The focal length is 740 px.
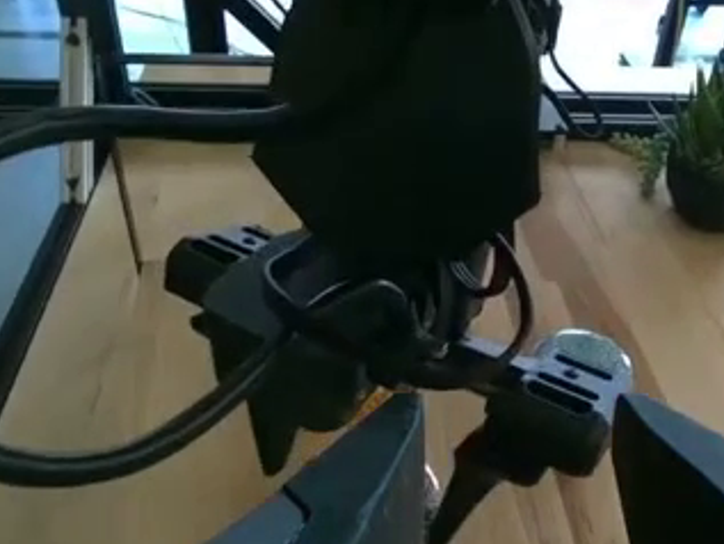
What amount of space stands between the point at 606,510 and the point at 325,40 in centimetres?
32.7

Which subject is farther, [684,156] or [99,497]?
[684,156]

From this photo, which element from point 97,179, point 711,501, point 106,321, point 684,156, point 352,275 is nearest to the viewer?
point 711,501

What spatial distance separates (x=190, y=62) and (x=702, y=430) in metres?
0.80

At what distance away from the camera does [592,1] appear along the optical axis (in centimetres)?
350.2

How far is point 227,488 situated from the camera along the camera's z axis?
0.38 m

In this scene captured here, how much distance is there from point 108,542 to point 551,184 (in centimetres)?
47.2

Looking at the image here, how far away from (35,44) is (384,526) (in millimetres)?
3438

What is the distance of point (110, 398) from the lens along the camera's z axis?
1.457 ft

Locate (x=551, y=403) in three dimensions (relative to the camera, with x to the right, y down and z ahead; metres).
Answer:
(0.061, 0.042, 0.232)

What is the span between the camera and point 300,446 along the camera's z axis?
1.283 ft

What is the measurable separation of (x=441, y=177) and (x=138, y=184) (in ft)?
1.72

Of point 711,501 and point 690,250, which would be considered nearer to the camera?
point 711,501

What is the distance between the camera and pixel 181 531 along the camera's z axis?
361 mm

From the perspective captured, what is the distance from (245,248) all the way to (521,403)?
0.428ft

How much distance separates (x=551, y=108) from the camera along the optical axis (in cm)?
73.8

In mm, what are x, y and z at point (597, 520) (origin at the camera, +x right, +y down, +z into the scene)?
(130, 138, 392)

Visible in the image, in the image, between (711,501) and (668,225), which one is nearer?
(711,501)

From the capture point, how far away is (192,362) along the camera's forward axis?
0.46m

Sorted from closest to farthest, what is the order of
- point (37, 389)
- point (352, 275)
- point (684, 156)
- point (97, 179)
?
point (352, 275) → point (37, 389) → point (684, 156) → point (97, 179)

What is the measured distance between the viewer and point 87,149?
0.65 m

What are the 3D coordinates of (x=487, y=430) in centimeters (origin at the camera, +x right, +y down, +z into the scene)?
(4.2, 5.3, 24.0)

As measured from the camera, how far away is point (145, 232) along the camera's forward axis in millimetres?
603
